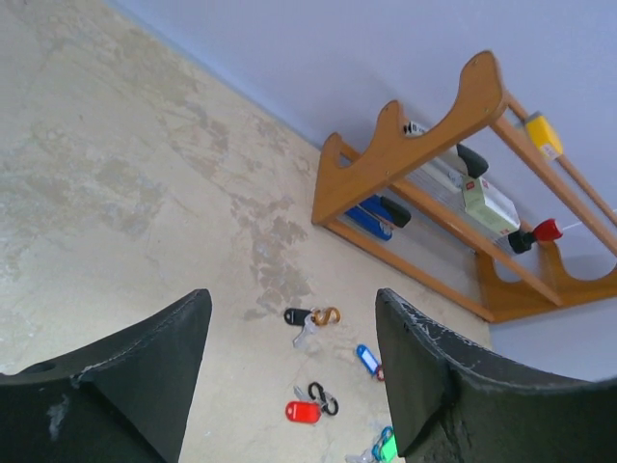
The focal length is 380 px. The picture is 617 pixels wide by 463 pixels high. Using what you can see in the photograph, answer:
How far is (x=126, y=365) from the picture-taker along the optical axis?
7.8 centimetres

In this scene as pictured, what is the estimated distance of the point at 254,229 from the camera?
0.506 metres

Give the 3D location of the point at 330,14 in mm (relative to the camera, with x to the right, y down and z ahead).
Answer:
(23, -299, 506)

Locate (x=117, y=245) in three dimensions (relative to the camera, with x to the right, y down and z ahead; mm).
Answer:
(-202, 11, 383)

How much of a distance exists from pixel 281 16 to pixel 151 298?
40.8 centimetres

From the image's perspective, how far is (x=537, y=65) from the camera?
1.726 ft

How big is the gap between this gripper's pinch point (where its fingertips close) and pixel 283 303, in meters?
0.348

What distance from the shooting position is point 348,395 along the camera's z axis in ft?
1.635

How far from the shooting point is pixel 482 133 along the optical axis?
2.057 feet

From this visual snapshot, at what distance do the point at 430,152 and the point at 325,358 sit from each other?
29.1 centimetres

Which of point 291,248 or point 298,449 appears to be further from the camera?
point 291,248

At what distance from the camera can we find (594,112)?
1.881 ft

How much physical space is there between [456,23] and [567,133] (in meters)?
0.279

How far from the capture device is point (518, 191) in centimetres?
72.6

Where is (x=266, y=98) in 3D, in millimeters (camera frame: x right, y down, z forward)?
(-78, -225, 620)

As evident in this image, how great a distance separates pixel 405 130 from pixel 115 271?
39.3 centimetres

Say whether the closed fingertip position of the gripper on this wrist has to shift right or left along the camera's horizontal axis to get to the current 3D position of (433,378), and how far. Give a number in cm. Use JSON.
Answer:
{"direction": "right", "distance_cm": 3.4}

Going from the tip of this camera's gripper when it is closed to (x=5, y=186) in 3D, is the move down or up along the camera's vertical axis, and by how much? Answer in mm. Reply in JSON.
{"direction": "up", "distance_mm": 69}

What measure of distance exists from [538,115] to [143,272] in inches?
19.60

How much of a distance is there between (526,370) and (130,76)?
21.07 inches

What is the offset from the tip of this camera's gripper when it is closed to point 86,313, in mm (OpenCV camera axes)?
(-201, 48, 194)

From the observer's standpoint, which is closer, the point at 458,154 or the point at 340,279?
the point at 458,154

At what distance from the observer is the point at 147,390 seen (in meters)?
0.089

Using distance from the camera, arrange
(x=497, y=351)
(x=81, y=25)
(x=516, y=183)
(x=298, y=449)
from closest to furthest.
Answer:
(x=298, y=449) → (x=81, y=25) → (x=516, y=183) → (x=497, y=351)

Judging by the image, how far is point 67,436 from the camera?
6.0 centimetres

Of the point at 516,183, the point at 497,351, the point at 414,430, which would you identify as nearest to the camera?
the point at 414,430

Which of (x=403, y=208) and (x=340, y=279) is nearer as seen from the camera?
(x=340, y=279)
